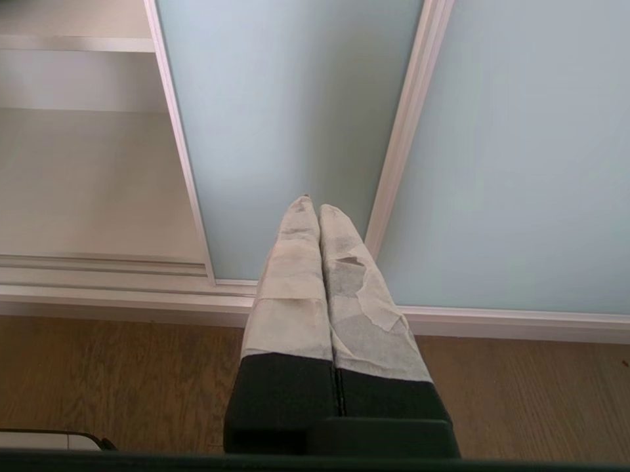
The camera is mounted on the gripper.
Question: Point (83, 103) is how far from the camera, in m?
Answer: Close to 1.148 m.

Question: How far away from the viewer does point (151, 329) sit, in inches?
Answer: Depth: 33.5 in.

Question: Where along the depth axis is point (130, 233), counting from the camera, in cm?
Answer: About 90.3 cm.

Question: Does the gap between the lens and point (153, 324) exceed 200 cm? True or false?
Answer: false

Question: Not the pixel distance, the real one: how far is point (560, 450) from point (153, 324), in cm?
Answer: Around 80.6 cm, point to point.

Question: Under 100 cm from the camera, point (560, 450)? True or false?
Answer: true

